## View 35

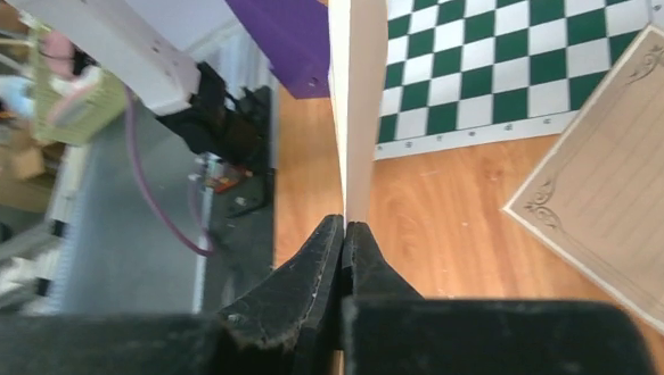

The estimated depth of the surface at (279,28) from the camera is 55.4cm.
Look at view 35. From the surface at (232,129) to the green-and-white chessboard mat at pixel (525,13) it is 37.4cm.
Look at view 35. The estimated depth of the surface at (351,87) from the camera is 14.7cm.
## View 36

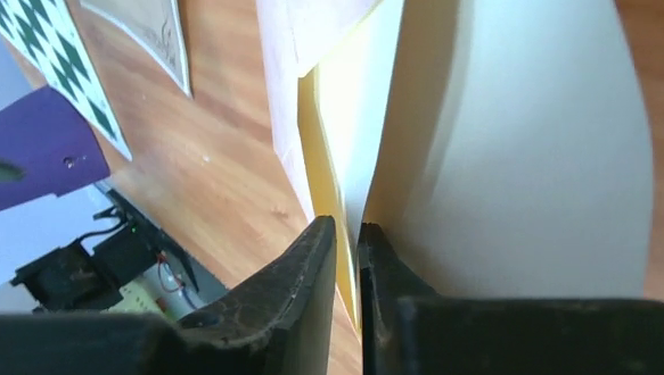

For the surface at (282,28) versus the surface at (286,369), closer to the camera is the surface at (286,369).
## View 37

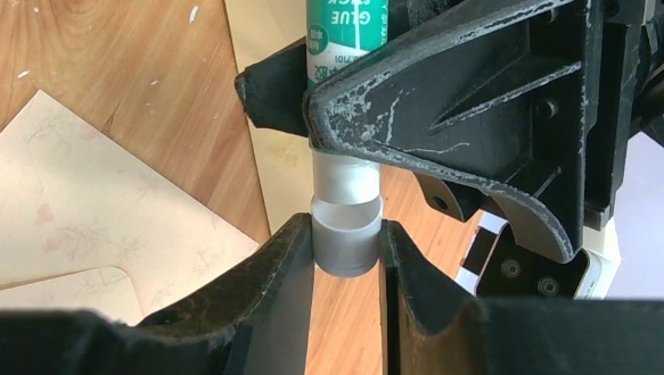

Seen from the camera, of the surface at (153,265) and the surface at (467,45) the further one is the surface at (153,265).
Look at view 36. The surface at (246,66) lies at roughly 21.3cm from the camera.
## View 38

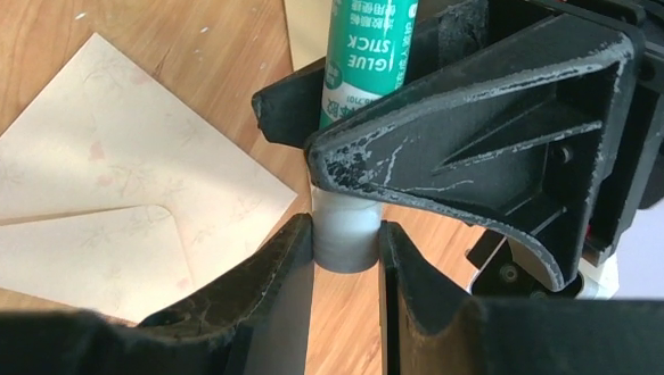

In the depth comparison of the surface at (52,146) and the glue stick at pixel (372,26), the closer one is the glue stick at pixel (372,26).
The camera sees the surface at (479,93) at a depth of 10.9cm.
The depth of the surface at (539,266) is 16.7cm.
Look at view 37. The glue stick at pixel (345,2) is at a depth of 10.4cm.
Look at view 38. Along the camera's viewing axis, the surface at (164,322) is 7.7cm out.
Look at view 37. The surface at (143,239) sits 25.6cm from the camera.
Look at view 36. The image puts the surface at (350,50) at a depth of 14.2cm.
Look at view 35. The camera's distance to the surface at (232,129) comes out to 63.3cm.
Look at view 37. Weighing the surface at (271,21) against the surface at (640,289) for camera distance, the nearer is the surface at (271,21).
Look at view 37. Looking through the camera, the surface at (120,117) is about 22.8cm away.
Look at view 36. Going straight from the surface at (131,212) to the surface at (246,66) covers 49.1cm.
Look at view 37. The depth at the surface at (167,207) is 26.1cm.
